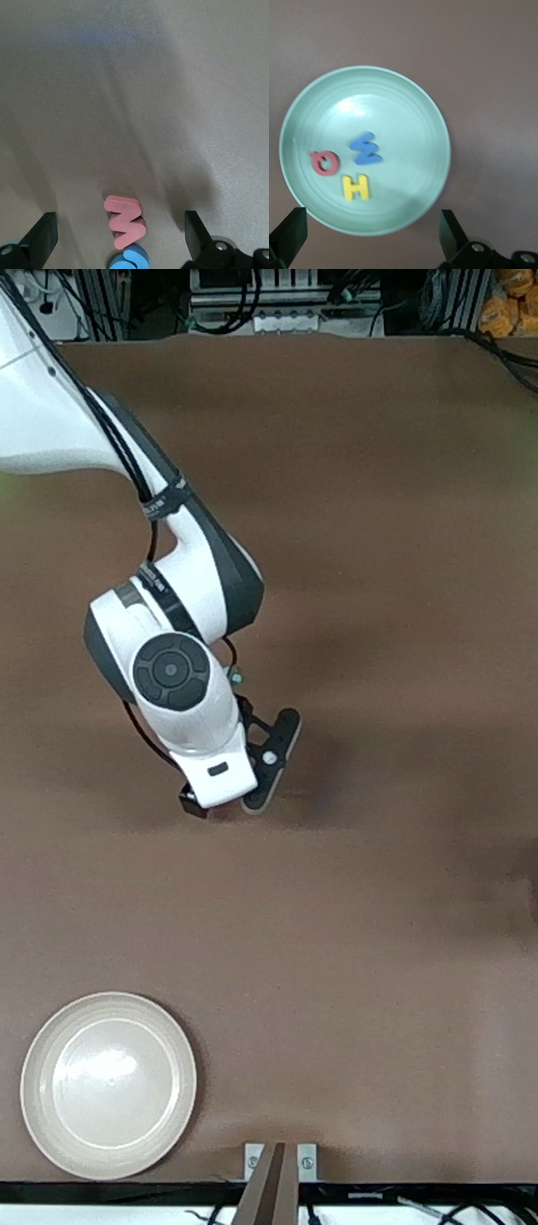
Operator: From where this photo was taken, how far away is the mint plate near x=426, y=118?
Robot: Approximately 272 mm
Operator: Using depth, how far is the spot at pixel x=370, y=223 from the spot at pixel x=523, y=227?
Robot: Approximately 199 mm
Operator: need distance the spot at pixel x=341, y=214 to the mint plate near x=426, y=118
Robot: Approximately 160 mm
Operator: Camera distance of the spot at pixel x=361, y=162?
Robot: Approximately 278 mm
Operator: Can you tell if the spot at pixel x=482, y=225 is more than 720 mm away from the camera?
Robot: No
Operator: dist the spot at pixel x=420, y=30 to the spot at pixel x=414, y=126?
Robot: Approximately 118 mm
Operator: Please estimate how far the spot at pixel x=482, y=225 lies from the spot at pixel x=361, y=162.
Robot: Approximately 178 mm
